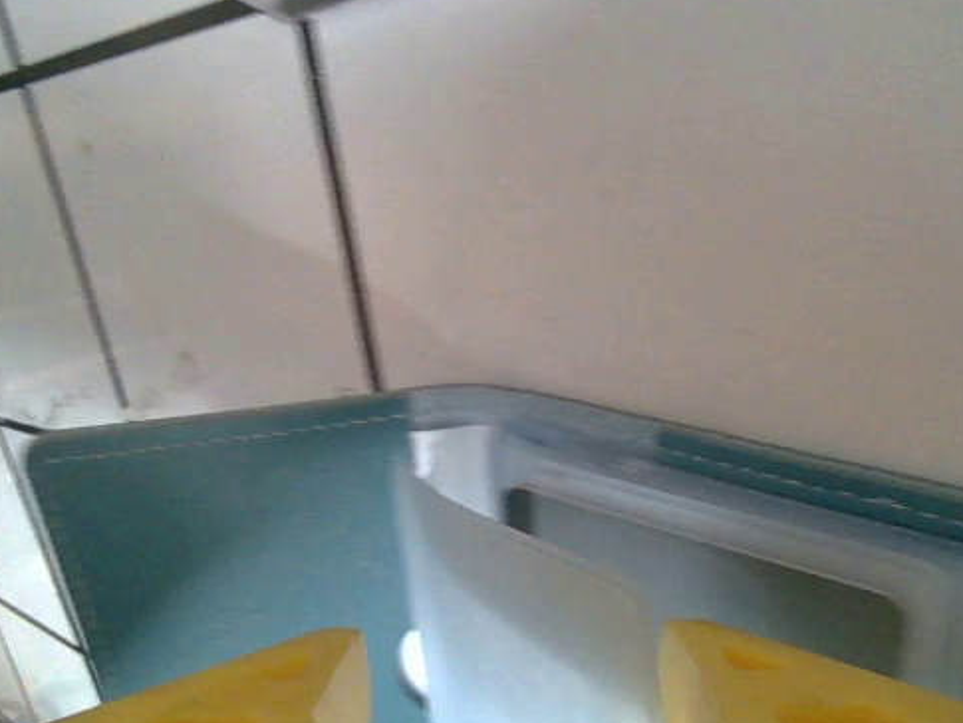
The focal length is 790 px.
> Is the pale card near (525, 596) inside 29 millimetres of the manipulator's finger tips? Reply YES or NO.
YES.
